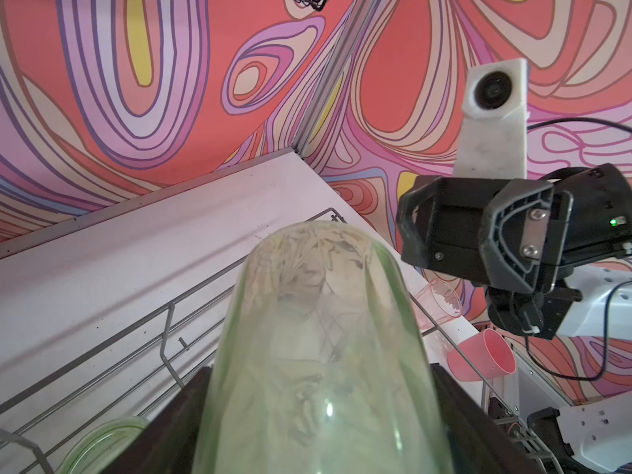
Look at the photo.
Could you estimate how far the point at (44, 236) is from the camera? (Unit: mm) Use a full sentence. Along the camera's viewing axis, the point at (44, 236) is 377mm out.
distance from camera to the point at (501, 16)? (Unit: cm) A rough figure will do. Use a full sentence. The point at (501, 16) is at a depth of 47cm.
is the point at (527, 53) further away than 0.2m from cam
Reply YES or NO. YES
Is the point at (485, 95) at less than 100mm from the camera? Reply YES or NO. NO
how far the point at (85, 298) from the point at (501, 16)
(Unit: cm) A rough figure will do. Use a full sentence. The real-world distance between the point at (85, 298) and the point at (501, 16) is approximately 79cm.
